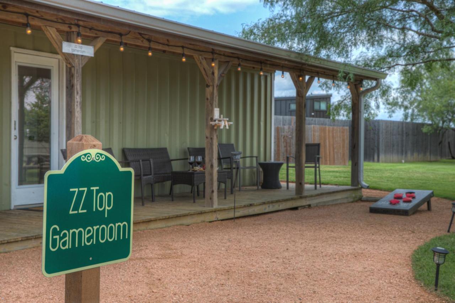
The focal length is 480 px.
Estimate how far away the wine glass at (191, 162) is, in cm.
676.6
